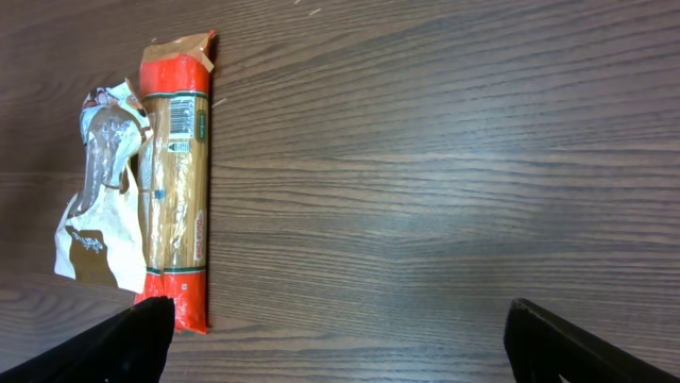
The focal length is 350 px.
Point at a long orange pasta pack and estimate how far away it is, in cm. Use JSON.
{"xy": [176, 182], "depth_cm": 34.6}
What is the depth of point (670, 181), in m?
0.24
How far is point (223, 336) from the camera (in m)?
0.35
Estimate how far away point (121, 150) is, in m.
0.36
